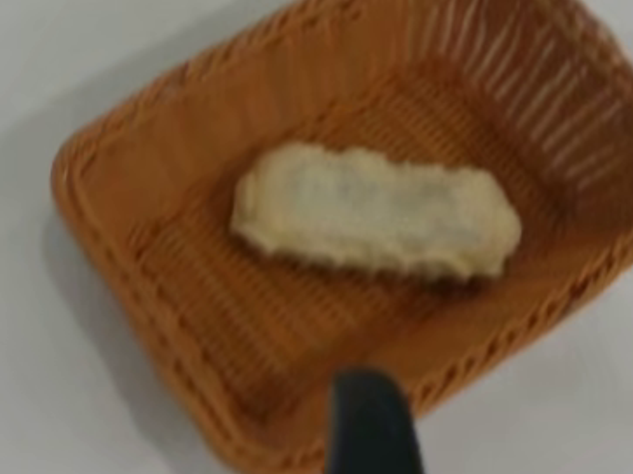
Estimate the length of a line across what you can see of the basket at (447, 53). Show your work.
True span ≈ 20.8 cm
Edges: (269, 17), (498, 361)
Span in the image = √((498 - 269)² + (361 - 17)²) = 413 px
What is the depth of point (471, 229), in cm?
55.1
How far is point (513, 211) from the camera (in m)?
0.567
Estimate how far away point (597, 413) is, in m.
0.570
